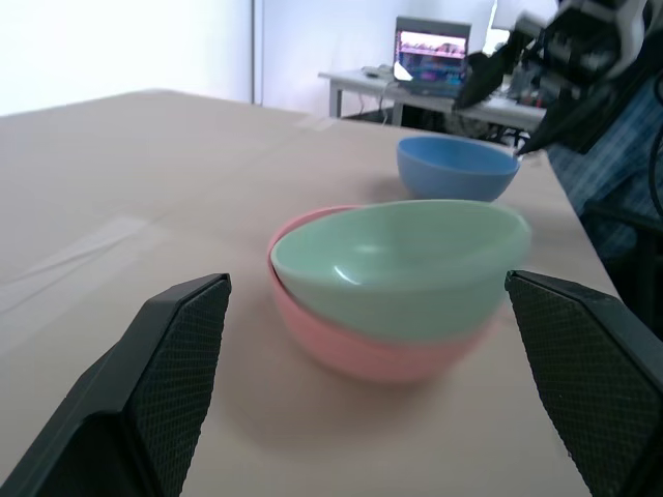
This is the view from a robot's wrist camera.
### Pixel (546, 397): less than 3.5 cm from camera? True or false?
false

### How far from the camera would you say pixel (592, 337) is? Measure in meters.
around 0.070 m

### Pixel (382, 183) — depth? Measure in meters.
around 0.486 m

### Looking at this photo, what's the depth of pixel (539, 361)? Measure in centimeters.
around 8.6 cm

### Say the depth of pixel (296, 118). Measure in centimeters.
around 76.6 cm

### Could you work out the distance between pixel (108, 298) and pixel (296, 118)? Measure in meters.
around 0.573 m

